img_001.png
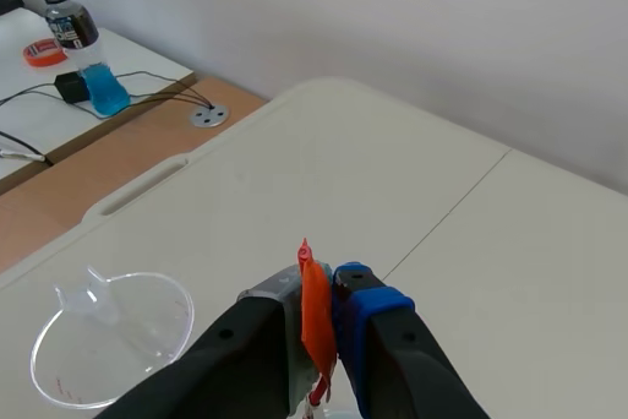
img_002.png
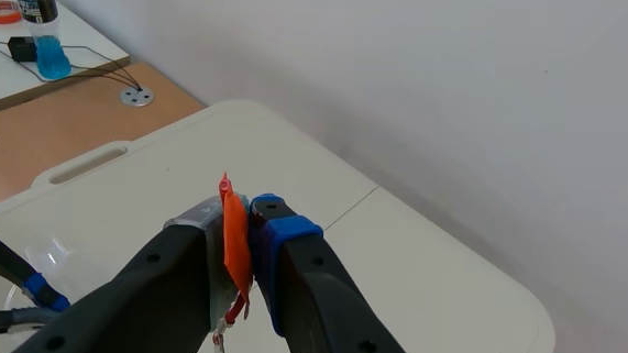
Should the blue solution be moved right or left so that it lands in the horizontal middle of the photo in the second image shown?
right
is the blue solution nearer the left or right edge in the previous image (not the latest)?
left
